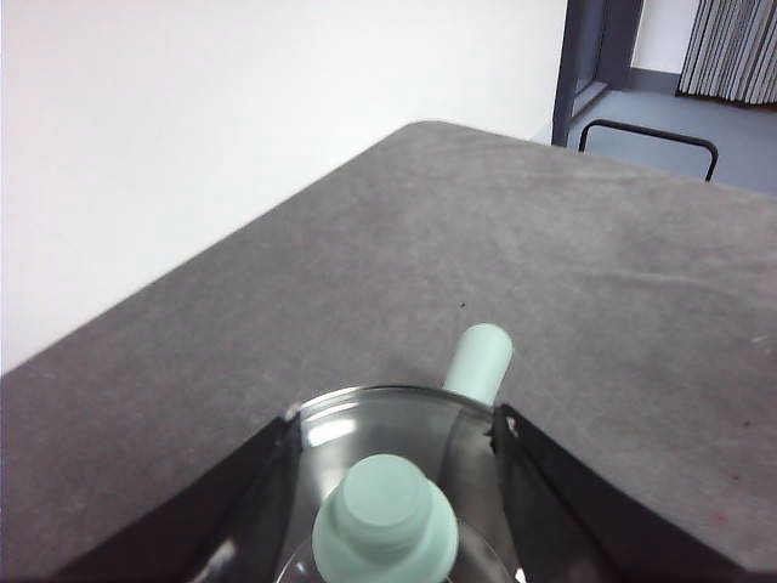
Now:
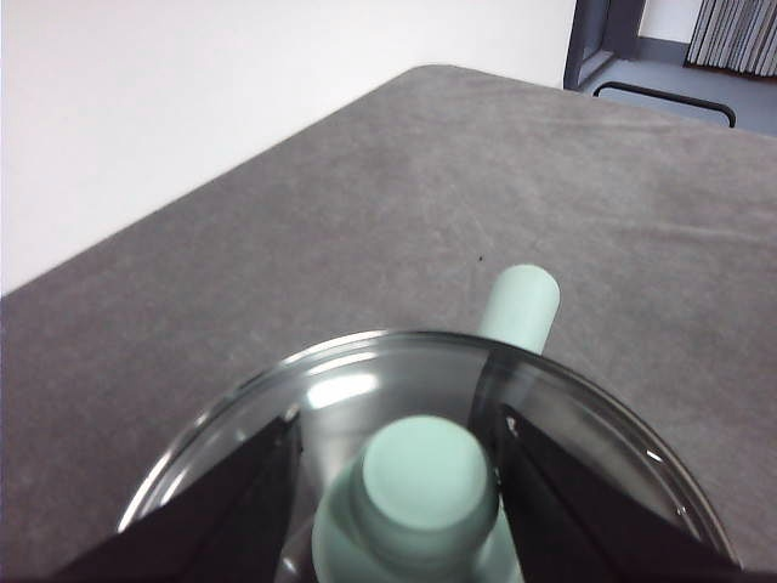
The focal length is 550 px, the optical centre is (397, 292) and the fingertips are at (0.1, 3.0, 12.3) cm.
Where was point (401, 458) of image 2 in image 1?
[367, 482]
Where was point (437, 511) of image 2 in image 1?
[390, 515]
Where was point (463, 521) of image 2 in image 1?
[407, 520]
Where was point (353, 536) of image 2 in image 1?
[339, 533]
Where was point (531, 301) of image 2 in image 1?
[486, 357]
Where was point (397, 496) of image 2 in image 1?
[364, 506]
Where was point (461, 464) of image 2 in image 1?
[408, 485]
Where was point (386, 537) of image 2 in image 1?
[357, 532]
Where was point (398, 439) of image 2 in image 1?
[365, 470]
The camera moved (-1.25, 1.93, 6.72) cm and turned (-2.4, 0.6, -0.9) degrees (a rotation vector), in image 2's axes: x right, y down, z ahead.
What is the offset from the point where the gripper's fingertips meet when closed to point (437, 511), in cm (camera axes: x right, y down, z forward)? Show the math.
Match in image 1: (390, 515)
Lens distortion: small
With the camera's turn undone = (390, 515) rotated by (2.4, -0.6, 0.9) degrees = (381, 488)
Shift in x = 381 - 437 = -56 px
Pixels from centre = 381 - 397 = -16 px
Depth = (focal length × move right - pixels from centre × move ahead) / shift = (550 × (-1.25) - (-16) × 6.72) / (-56) = (-687.5 - (-107.52)) / (-56) = -579.98 / (-56) = 10.4 cm
Right of the camera = (x - centre x) × depth / focal length = (437 - 397) × 10.4 / 550 = 0.8 cm
Down from the camera = (y - centre y) × depth / focal length = (511 - 292) × 10.4 / 550 = 4.1 cm
From the fingertips = (right, down, depth) - fingertips = (0.8, 4.1, 10.4) - (0.1, 3.0, 12.3) = (0.7, 1.1, -1.9) cm
Would closing now pinch that exact spot? yes
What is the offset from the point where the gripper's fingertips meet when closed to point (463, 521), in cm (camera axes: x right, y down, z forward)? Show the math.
Match in image 1: (407, 520)
Lens distortion: small
With the camera's turn undone = (407, 520) rotated by (2.4, -0.6, 0.9) degrees = (398, 494)
Shift in x = 398 - 463 = -65 px
Pixels from centre = 398 - 397 = 1 px
Depth = (focal length × move right - pixels from centre × move ahead) / shift = (550 × (-1.25) - 1 × 6.72) / (-65) = (-687.5 - 6.72) / (-65) = -694.22 / (-65) = 10.7 cm
Right of the camera = (x - centre x) × depth / focal length = (463 - 397) × 10.7 / 550 = 1.3 cm
Down from the camera = (y - centre y) × depth / focal length = (521 - 292) × 10.7 / 550 = 4.5 cm
From the fingertips = (right, down, depth) - fingertips = (1.3, 4.5, 10.7) - (0.1, 3.0, 12.3) = (1.2, 1.5, -1.6) cm
Would closing now pinch that exact spot? yes
